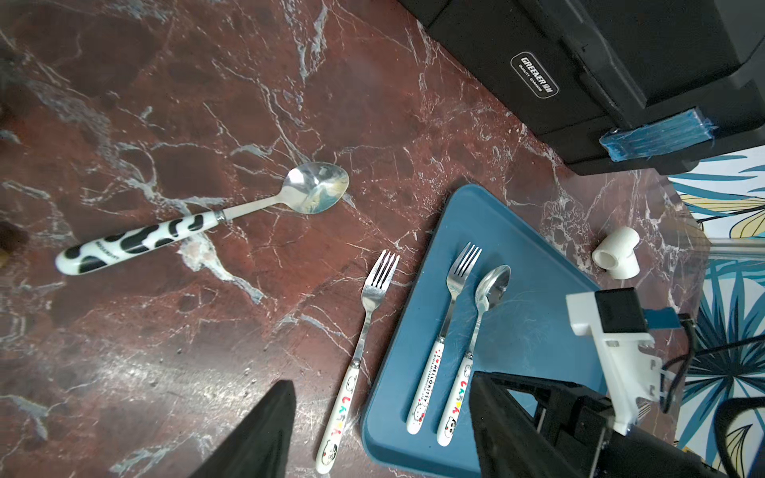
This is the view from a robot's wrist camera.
Should a rope on the blue tray at (x=530, y=342) be pulled leftwards to centre it in the frame? Answer: yes
On which side of the cow-patterned spoon at (x=314, y=186), right or left as the camera sees it, should a brace go so it doesn't tip when the gripper pushes it sideways? Answer: left
